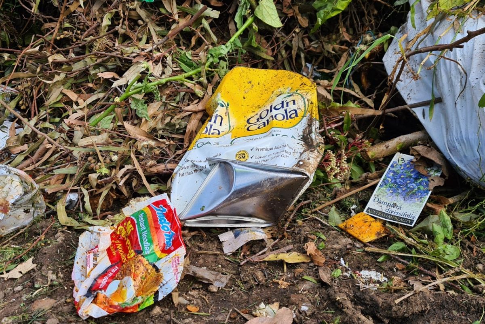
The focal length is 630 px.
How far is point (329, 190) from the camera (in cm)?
74.9
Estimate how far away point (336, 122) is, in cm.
78.5
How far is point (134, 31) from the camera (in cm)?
83.5
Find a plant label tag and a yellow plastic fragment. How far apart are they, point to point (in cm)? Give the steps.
Plant label tag: pixel (401, 192), depth ~ 72.6 cm
Yellow plastic fragment: pixel (364, 228), depth ~ 68.7 cm
Offset across the image ~ 6.2 cm
Depth offset = 72.6 - 68.7 = 3.9 cm
Straight-line distance = sqrt(offset across the image**2 + depth offset**2) = sqrt(6.2**2 + 3.9**2) = 7.3 cm
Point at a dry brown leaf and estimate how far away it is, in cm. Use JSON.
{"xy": [352, 111], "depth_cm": 77.7}
